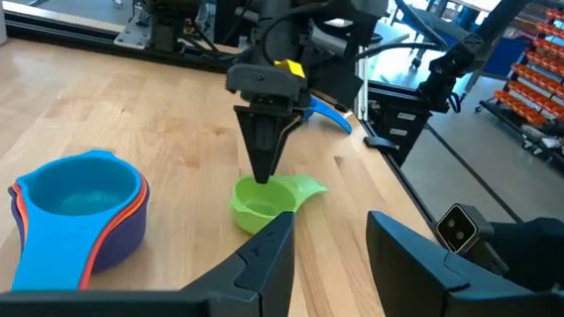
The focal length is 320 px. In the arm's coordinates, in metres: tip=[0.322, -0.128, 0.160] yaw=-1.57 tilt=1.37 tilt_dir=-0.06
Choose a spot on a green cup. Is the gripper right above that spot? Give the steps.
Green cup: pixel (261, 201)
Spot straight below the gripper: below the image
Gap right in the image ≈ -0.015 m
Gap up in the image ≈ 0.194 m
Image right, in the arm's axes = (cos(yaw), sin(yaw)) = (cos(-1.57), sin(-1.57)) = (0.001, -1.000)
Image up, in the arm's axes = (-sin(yaw), cos(yaw)) = (1.000, 0.001)
Move = gap right × image right + gap up × image up = -0.015 × (0.001, -1.000) + 0.194 × (1.000, 0.001) = (0.194, 0.015) m
Goal = tip + move = (0.322, -0.128) + (0.194, 0.015) = (0.516, -0.113) m
Length of the move = √(0.194² + 0.015²) = 0.195 m
Lined up (within 0.02 m)? 0.195 ≥ 0.02, so no
